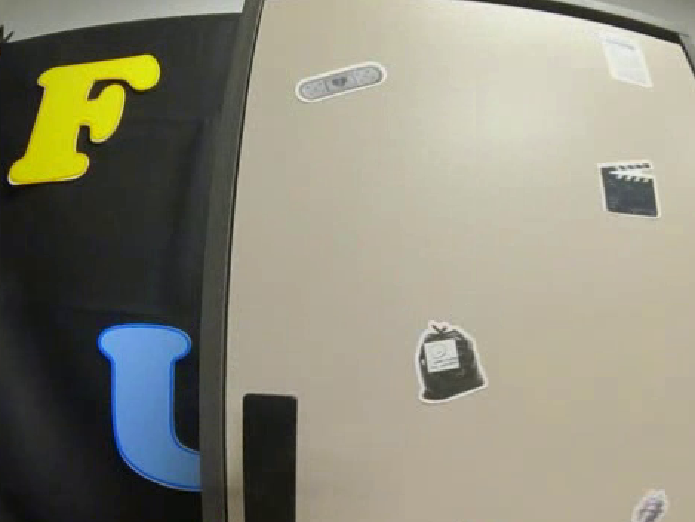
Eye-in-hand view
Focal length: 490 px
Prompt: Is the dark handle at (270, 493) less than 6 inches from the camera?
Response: no

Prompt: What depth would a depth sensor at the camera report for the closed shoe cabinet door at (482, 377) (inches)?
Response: About 10.4 inches from the camera.

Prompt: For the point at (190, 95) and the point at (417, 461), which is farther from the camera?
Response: The point at (190, 95) is further.

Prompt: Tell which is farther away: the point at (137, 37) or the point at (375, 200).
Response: The point at (137, 37) is the farther one.

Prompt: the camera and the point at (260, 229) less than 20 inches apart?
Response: yes

